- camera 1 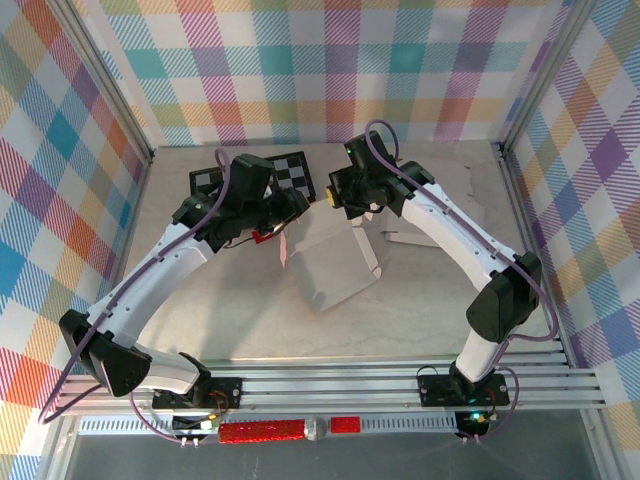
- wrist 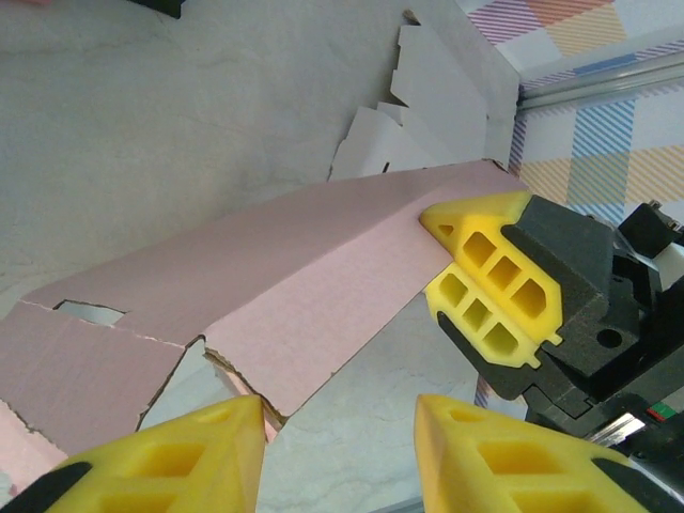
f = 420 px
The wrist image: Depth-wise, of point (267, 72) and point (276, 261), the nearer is point (276, 261).
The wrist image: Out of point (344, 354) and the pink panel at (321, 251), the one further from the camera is the pink panel at (321, 251).
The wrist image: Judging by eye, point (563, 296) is 12.1 cm from the camera.
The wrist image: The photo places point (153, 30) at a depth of 32.4 cm.
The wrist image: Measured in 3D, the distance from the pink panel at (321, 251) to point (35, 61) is 27.5 cm.
